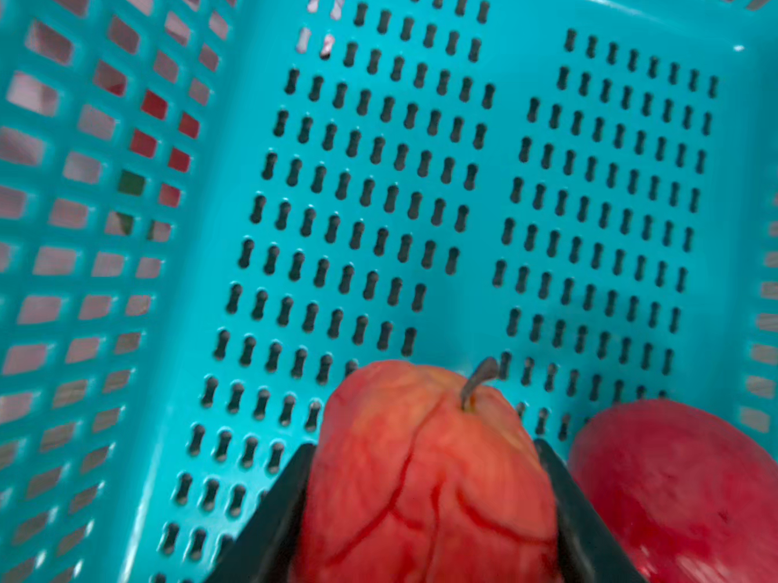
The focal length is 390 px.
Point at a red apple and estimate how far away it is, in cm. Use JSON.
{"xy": [431, 502], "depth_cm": 6.4}
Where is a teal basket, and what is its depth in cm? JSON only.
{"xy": [601, 137], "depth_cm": 15.4}
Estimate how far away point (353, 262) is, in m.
0.144
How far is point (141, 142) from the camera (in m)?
0.120
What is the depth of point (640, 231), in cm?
15.4
